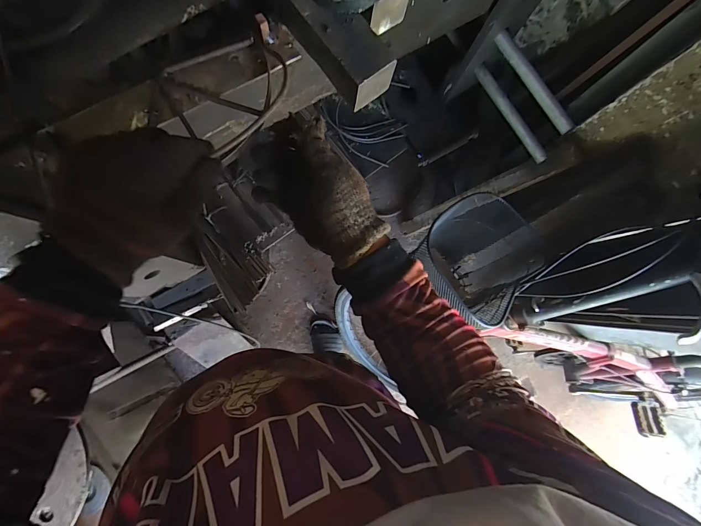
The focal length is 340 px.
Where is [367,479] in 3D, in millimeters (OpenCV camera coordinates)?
(10, 124, 197)

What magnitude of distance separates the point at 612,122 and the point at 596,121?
35mm

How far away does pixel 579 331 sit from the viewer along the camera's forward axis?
33.30 inches

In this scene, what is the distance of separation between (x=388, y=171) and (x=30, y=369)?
117.9 cm

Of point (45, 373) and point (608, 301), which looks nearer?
point (45, 373)

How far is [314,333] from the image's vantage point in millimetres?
1259

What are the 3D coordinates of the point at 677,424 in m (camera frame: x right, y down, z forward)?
(1.440, 0.710, 1.511)

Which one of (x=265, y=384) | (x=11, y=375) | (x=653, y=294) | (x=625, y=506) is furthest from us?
(x=653, y=294)

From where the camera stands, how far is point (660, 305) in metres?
0.550

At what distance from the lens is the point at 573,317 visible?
745mm

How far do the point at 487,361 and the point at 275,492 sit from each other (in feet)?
0.708

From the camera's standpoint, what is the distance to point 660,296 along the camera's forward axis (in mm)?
551

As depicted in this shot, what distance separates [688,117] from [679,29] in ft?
0.493

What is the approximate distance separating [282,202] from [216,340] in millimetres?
829

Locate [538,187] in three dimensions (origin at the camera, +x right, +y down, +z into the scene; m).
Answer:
(0.500, -0.201, 0.912)

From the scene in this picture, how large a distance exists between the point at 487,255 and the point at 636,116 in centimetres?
49.5

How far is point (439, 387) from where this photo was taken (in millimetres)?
323

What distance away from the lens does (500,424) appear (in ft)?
0.852

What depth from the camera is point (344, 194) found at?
32.5 cm

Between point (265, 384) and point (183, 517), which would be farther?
point (265, 384)

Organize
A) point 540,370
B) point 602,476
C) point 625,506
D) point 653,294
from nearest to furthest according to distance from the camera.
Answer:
point 625,506
point 602,476
point 653,294
point 540,370

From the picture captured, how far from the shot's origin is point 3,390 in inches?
8.75

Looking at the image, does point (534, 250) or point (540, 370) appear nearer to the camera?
point (534, 250)
